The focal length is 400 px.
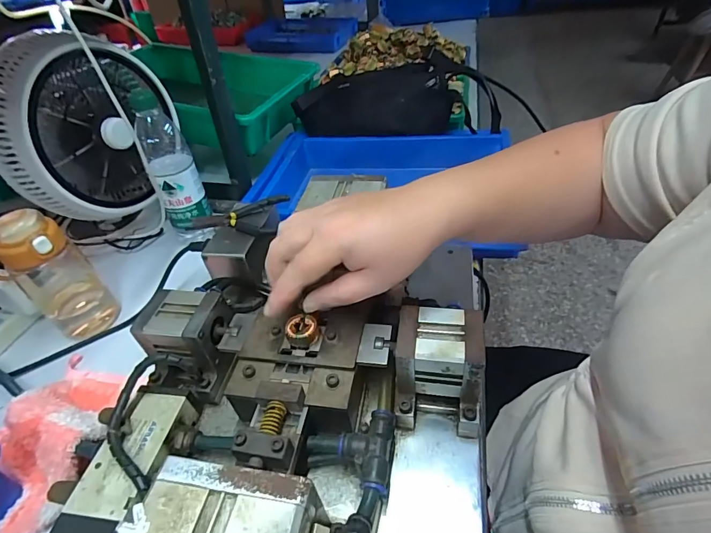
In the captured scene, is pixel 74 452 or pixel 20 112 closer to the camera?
pixel 74 452

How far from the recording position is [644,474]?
19.5 centimetres

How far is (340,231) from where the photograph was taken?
0.283m

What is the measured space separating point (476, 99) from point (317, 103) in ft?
1.299

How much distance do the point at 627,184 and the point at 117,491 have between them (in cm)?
45.3

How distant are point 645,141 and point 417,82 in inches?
18.39

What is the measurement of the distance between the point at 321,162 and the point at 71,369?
0.505 metres

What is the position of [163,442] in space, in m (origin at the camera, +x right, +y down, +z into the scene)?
(-0.153, 0.140, 0.319)

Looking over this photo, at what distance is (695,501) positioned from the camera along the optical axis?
0.557 ft

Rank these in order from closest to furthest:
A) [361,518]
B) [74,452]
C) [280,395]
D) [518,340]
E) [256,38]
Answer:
[361,518]
[280,395]
[74,452]
[518,340]
[256,38]

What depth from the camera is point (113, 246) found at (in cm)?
62.7

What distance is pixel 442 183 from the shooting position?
31.4 cm

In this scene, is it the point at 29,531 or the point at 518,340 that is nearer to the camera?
the point at 29,531

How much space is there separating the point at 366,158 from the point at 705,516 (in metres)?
0.656

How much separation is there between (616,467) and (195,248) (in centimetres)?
47.0

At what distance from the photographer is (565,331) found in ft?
4.252

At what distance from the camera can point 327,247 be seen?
0.923 feet

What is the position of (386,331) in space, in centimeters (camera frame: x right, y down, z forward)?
(2.7, 5.6, 34.7)

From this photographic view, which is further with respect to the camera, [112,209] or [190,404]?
[112,209]

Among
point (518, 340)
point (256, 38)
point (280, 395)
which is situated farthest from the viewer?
point (256, 38)

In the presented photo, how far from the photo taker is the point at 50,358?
1.599ft

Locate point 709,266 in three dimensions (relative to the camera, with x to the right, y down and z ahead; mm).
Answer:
(185, 0, 209)

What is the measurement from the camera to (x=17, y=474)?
1.219 feet
